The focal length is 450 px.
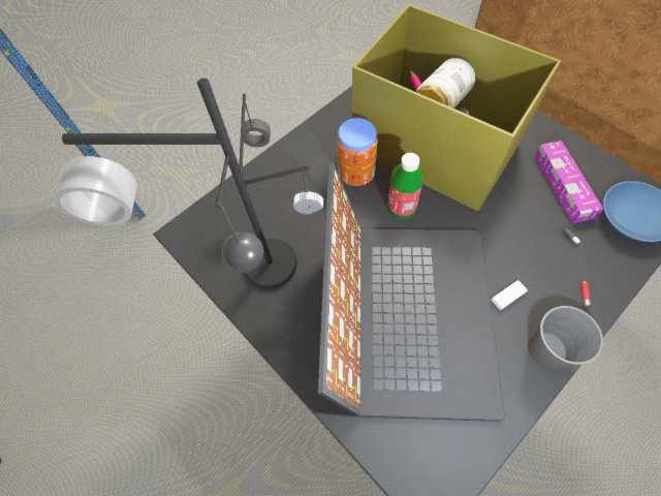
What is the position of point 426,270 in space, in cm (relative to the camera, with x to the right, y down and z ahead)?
(17.7, 4.1, 83.1)

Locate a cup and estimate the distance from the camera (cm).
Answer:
(565, 339), 75.9 cm

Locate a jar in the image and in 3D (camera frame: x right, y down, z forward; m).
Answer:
[356,151], at (0.049, -0.181, 0.841)

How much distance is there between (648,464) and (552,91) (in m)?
1.274

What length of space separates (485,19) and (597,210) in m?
0.769

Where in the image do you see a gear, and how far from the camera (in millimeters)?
(308, 203), 654 millimeters

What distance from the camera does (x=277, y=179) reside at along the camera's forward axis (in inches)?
37.61

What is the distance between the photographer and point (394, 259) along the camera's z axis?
0.843 metres

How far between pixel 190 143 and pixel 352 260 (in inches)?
13.45

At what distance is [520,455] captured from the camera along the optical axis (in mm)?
1541

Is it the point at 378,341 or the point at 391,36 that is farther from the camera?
the point at 391,36

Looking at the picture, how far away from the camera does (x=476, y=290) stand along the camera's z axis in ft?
2.657

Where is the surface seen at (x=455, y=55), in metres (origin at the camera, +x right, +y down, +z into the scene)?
(0.247, -0.379, 0.884)

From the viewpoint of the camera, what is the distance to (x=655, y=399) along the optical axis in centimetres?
160.5

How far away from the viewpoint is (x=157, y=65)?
98.58 inches

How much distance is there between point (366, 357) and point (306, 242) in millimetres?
254

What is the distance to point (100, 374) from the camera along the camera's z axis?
5.662 ft

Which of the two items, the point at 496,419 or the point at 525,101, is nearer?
the point at 496,419

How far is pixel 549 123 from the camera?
99.5 centimetres

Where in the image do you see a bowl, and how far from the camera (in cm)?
(634, 210), 88.2 cm

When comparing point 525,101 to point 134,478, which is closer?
point 525,101
